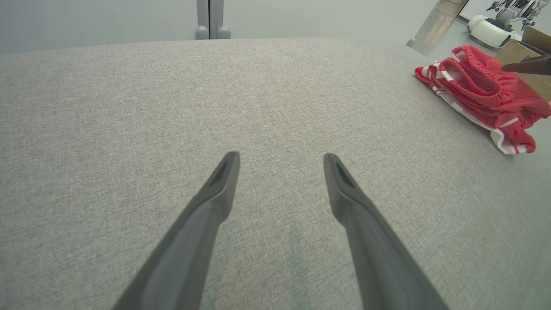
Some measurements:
Question: depth of the garment at pixel (481, 92)
Roughly is fine. Don't use digits.
Answer: Twenty-nine centimetres.

Question: If you measured straight from pixel (85, 239) to the garment at pixel (481, 92) with a ruler, what would you get? Roughly is fine. Don't use digits.
Answer: Forty-six centimetres.

Question: dist pixel (54, 34) to pixel (225, 62)? Roughly is fine. Don't use digits.
Answer: Fifty-one centimetres.

Question: For this image, determine the depth of pixel (163, 172). Roughly is fine. Don't use digits.
Answer: Sixteen centimetres.

Question: What's the camera's distance to pixel (225, 62)? Roughly is fine. Don't use digits.
Answer: Twenty-eight centimetres.

